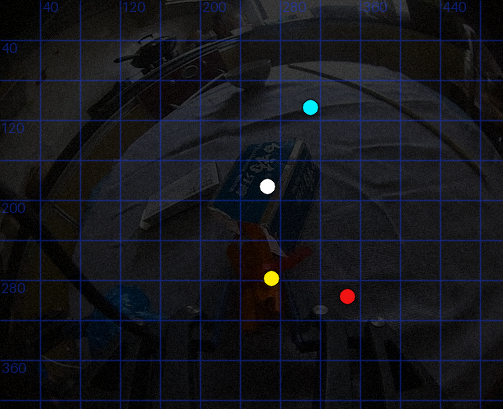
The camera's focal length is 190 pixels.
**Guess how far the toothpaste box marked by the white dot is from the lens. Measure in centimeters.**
13.4 cm.

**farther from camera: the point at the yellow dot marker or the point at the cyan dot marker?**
The point at the cyan dot marker.

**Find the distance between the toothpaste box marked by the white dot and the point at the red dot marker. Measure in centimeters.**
9.4 cm.

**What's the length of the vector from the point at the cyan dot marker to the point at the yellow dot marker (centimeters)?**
26.0 cm.

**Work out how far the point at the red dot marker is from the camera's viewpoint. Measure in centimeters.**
11.1 cm.

